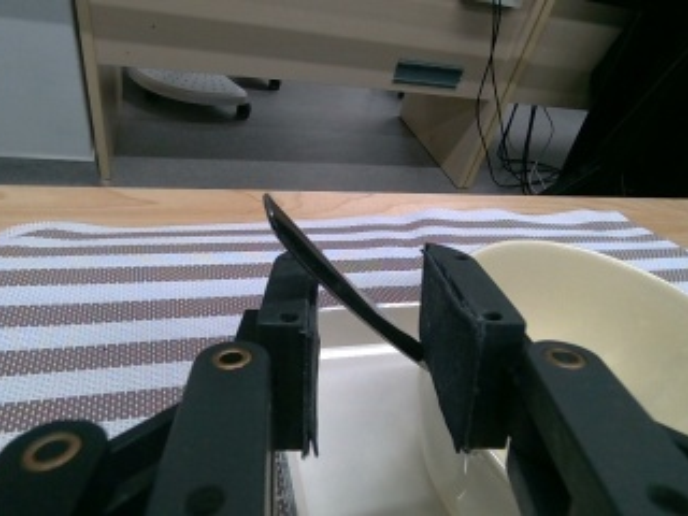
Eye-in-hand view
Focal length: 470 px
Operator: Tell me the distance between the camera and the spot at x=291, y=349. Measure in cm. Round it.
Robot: I'd say 8 cm.
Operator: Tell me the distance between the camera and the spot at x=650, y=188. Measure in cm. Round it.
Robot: I'd say 130 cm.
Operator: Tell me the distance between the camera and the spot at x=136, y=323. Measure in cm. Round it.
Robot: I'd say 19 cm.
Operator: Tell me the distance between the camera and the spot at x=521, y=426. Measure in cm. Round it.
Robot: I'd say 7 cm.
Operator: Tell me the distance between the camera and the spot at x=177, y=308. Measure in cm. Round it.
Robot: I'd say 20 cm.
